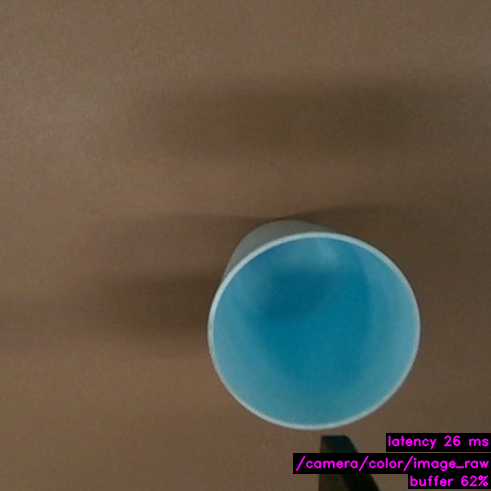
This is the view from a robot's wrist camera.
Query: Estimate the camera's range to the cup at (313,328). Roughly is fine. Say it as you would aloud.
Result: twenty-eight centimetres
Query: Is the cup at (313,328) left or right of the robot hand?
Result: right
